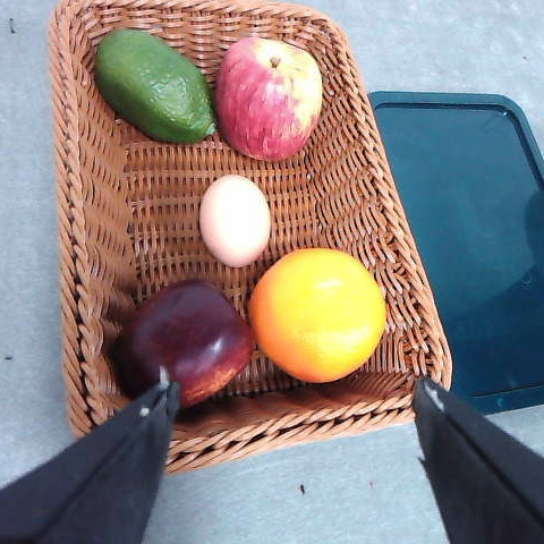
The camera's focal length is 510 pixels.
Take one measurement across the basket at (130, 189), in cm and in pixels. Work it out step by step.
Actual span ≈ 19.4 cm
Edge pixels: (60, 238), (406, 223)
Span in pixels = √((406 − 60)² + (238 − 223)²) = 346 px
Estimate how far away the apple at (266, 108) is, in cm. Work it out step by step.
Actual span ≈ 7.5 cm
Edge pixels: (258, 157), (278, 41)
Span in pixels = √((278 − 258)² + (157 − 41)²) = 118 px
Depth = focal length × actual span / span in pixels = 510 × 7.5 / 118 = 32.4 cm
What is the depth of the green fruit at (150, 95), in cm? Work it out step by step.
Actual span ≈ 5.4 cm
Edge pixels: (130, 122), (180, 55)
Span in pixels = √((180 − 130)² + (122 − 55)²) = 84 px
Depth = focal length × actual span / span in pixels = 510 × 5.4 / 84 = 32.8 cm
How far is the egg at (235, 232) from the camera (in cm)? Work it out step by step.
Actual span ≈ 5.7 cm
Edge pixels: (235, 175), (235, 266)
Span in pixels = 266 − 175 = 91 px
Depth = focal length × actual span / span in pixels = 510 × 5.7 / 91 = 31.9 cm
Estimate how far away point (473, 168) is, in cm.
43.8
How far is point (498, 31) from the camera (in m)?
0.530
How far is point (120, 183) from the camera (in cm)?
32.9
